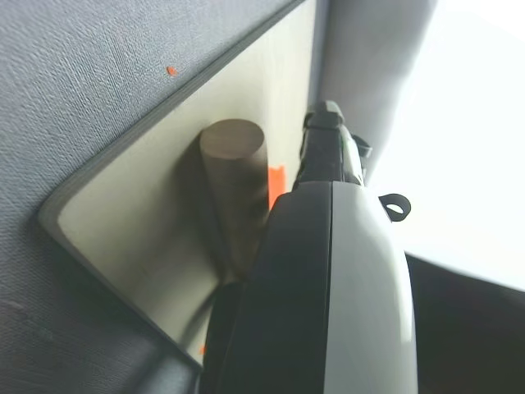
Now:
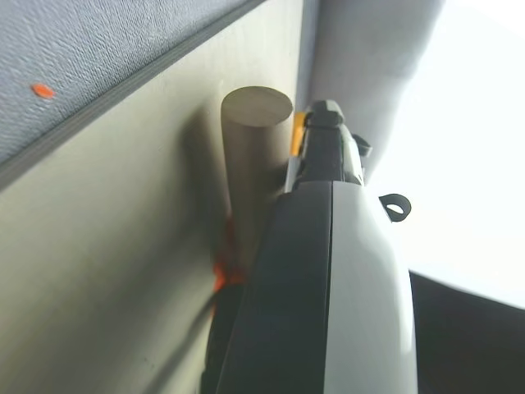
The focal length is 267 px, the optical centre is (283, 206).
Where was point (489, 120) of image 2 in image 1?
[480, 111]
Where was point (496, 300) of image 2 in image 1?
[497, 287]
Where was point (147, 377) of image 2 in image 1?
[198, 297]
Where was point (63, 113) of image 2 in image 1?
[176, 82]
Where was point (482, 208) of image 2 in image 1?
[479, 195]
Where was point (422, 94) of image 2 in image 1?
[419, 89]
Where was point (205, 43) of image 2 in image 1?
[251, 41]
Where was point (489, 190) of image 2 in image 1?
[484, 178]
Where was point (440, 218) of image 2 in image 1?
[439, 206]
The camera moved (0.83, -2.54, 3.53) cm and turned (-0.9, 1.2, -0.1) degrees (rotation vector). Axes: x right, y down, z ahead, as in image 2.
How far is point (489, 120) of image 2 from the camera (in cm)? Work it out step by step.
In image 1: (480, 111)
Lens distortion: too large to triangulate
Depth ≈ 28.2 cm
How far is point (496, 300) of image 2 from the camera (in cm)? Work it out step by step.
In image 1: (497, 287)
Lens distortion: too large to triangulate
Depth ≈ 49.7 cm
